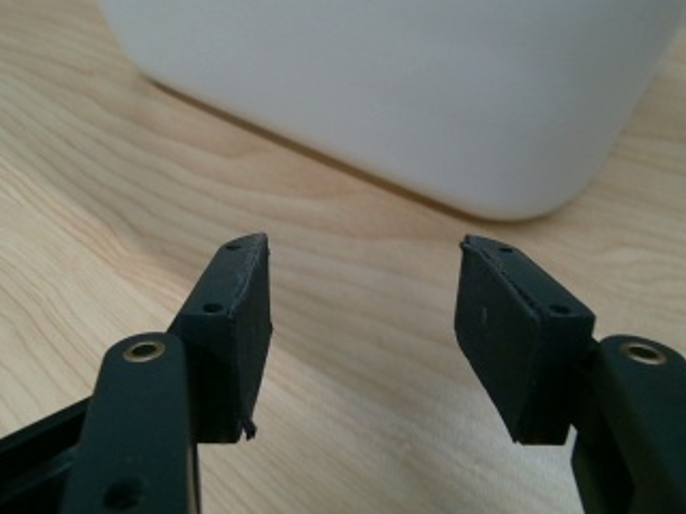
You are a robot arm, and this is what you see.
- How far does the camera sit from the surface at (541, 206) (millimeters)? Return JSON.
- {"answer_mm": 162}
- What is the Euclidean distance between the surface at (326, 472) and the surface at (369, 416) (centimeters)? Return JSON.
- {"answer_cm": 2.0}
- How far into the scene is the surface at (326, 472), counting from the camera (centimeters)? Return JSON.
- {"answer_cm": 13.2}
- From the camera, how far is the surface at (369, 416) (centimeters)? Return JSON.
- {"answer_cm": 14.0}
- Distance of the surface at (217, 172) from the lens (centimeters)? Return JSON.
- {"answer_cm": 20.8}
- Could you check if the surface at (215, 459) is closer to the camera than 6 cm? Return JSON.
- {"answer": false}
